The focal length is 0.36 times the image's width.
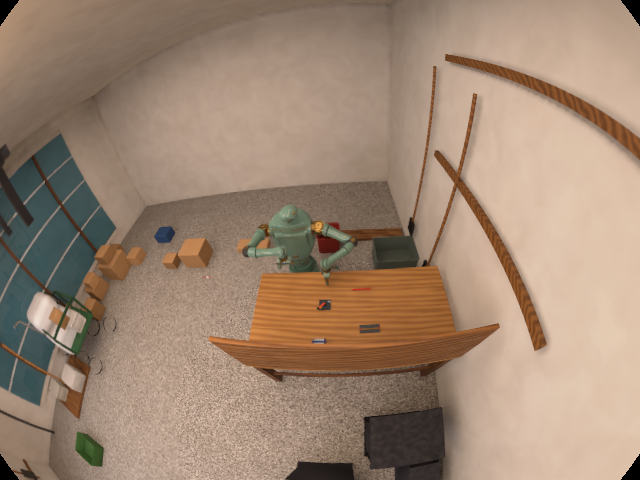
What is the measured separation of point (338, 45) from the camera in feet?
8.538

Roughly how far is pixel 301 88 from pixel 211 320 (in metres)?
3.671

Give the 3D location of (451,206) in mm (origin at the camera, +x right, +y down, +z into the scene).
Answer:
(1127, -287, 1755)

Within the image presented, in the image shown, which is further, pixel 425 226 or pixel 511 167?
pixel 425 226

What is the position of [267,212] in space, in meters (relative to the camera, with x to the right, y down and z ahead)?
(-0.939, -0.492, 4.060)

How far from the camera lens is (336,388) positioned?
2020 millimetres

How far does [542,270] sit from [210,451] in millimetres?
3135

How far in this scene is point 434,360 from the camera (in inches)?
52.62

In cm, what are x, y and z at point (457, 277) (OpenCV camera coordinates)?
(114.7, 31.3, 168.5)

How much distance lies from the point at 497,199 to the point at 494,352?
0.957m

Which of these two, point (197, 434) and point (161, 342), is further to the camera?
point (161, 342)

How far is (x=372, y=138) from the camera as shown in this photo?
147.91 inches

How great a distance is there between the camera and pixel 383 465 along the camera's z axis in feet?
3.416

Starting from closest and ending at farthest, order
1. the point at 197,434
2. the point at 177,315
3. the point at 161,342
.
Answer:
1. the point at 197,434
2. the point at 161,342
3. the point at 177,315

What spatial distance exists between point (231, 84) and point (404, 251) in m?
3.814

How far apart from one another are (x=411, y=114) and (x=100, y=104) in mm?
6101

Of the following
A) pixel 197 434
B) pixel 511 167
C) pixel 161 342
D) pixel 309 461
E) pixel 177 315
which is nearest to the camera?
pixel 511 167

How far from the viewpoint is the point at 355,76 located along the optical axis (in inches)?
116.80

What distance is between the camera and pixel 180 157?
401.5 cm

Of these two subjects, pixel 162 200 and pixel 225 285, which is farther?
pixel 162 200

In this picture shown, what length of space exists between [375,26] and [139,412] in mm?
6208

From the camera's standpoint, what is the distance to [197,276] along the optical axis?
319.4 cm

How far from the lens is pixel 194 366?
2.229m
